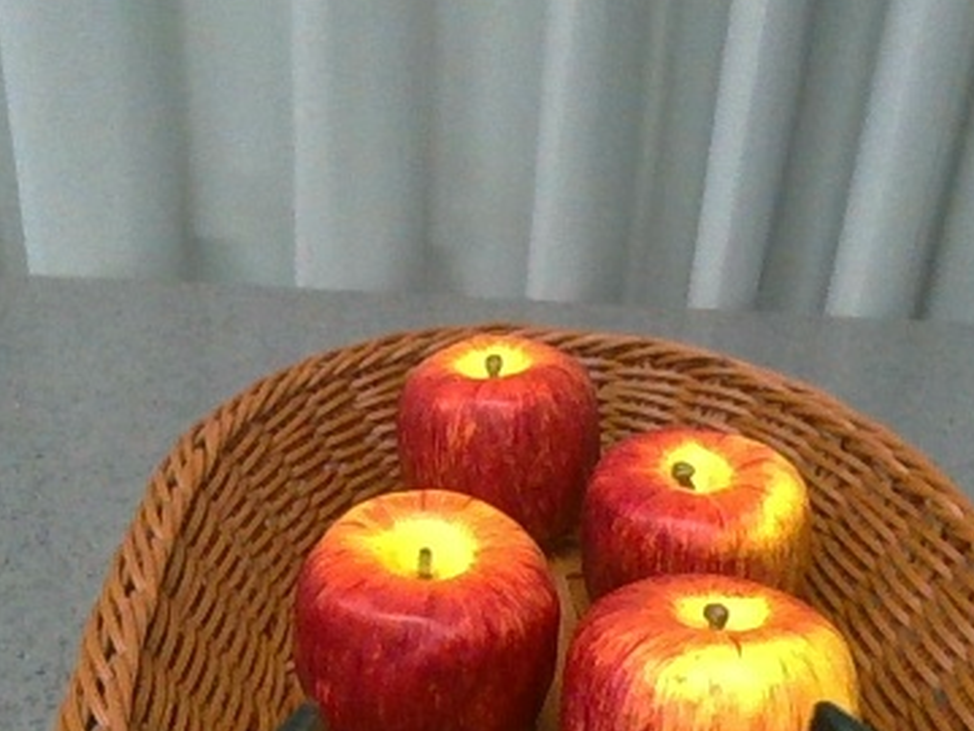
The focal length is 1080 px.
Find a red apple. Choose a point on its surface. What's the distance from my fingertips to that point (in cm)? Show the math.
Where the fingertips would meet: pixel (543, 720), depth: about 10.2 cm
Red apple: pixel (680, 496), depth: about 30.5 cm
Forward = object depth - fingertip depth = 30.5 - 10.2 = 20.3 cm
Right of the fingertips: about 5.7 cm
Down from the fingertips: about -2.0 cm
Distance = sqrt(forward^2 + right^2 + down^2) = sqrt(20.3^2 + 5.7^2 + (-2.0)^2) = 21.2 cm
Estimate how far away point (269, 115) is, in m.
0.646
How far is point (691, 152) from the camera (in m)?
0.642
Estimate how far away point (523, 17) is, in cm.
60.4
